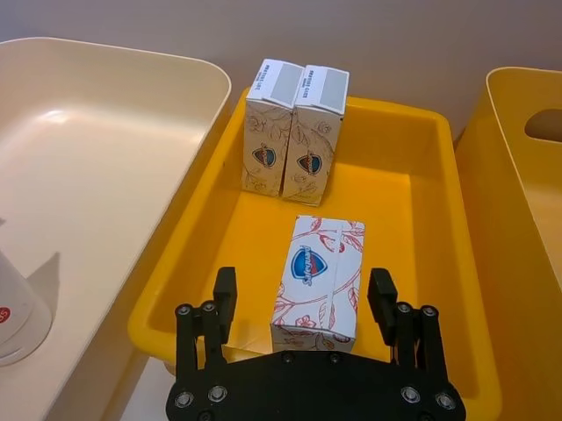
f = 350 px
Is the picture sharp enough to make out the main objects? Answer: Yes, though slightly soft.
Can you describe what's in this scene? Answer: A black two-fingered gripper is positioned over a yellow bin with patterned cartons inside. There is a cream-coloured bin on the left with part of a white object in it, and another yellow bin on the right. A plain greyish wall is behind them.
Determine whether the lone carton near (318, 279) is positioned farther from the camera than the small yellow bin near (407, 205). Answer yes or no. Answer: No.
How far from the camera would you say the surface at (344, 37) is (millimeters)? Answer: 281 millimeters.
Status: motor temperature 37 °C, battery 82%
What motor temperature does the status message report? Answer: The reported motor temperature is 37 °C.
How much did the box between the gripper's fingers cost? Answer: The photo doesn't show a price, so I can't tell what it cost.
